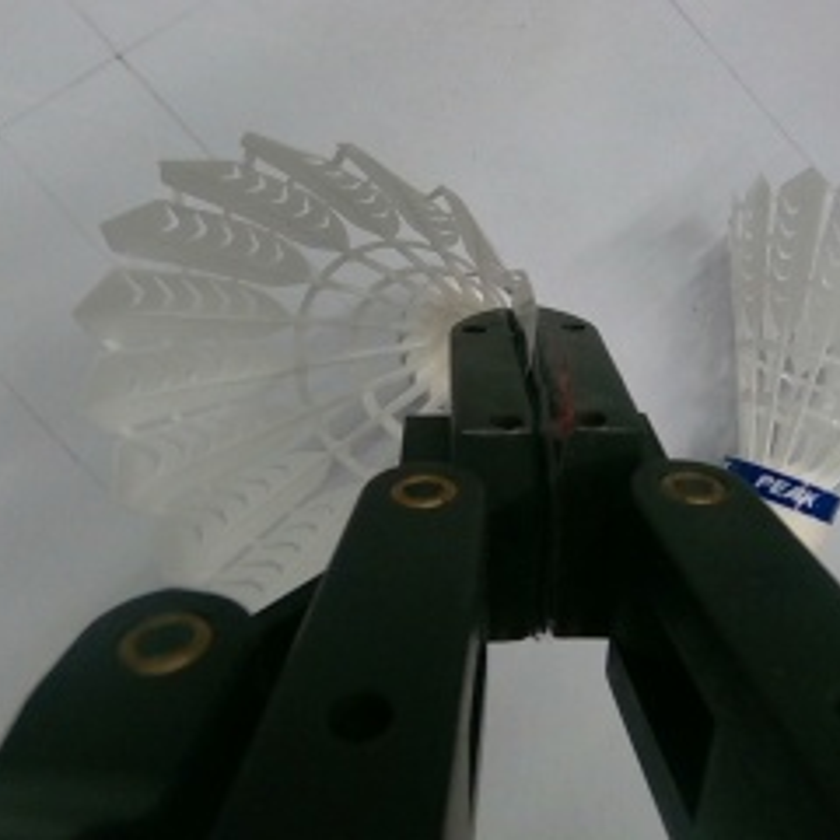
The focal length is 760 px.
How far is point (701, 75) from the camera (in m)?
0.196
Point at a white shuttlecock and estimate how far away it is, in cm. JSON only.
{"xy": [302, 288], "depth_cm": 16.5}
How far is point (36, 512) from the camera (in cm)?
14.2
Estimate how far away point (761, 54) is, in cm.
20.2
